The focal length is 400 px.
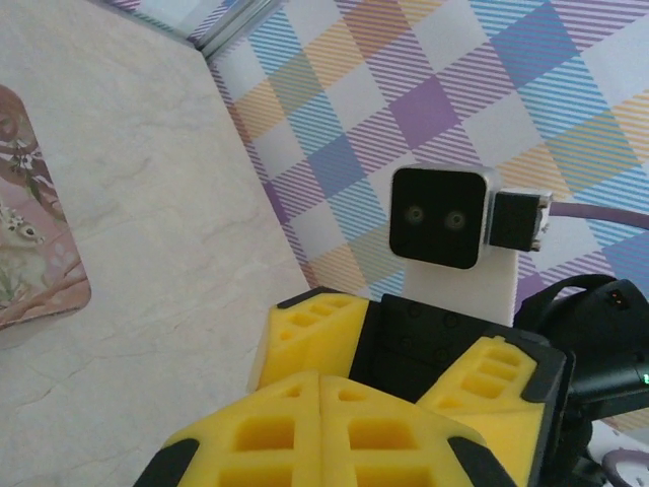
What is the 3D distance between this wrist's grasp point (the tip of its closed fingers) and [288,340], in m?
0.03

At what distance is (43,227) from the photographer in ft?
0.88

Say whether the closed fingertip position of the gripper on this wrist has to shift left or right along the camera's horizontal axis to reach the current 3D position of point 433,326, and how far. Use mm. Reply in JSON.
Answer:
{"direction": "right", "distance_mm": 48}

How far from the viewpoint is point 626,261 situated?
573mm

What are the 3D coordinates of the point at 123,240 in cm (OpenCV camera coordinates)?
(-20.9, -0.4, 42.4)

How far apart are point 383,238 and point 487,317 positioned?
0.54 metres

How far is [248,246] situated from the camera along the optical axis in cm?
60.7

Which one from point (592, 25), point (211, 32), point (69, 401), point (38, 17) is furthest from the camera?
point (211, 32)

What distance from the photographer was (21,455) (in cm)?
27.7

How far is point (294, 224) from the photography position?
0.78 metres

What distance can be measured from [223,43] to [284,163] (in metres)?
0.27

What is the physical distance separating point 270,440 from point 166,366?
37.1 cm

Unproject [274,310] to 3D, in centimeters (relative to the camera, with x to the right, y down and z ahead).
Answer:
(-1.6, 2.4, 14.5)

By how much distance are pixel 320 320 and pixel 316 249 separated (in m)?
0.62

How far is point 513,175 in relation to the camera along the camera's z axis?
24.10 inches

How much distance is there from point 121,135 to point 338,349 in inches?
17.80

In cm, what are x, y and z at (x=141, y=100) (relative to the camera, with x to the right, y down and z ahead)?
(-24.4, -19.8, 54.4)

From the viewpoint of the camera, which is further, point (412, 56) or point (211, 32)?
point (211, 32)

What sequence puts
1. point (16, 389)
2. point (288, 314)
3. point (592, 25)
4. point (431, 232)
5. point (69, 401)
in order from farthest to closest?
point (592, 25) → point (69, 401) → point (16, 389) → point (431, 232) → point (288, 314)

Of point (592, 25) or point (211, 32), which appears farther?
point (211, 32)

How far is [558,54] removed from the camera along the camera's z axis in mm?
569

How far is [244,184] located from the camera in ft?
2.21

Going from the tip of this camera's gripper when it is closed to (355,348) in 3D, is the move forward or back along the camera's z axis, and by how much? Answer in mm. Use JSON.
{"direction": "forward", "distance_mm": 68}

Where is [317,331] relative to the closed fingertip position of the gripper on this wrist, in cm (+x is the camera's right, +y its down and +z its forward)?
(-0.1, -0.6, 4.1)

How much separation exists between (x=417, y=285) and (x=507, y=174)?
1.683 ft

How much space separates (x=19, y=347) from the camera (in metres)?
0.30

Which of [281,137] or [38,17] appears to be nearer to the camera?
[38,17]
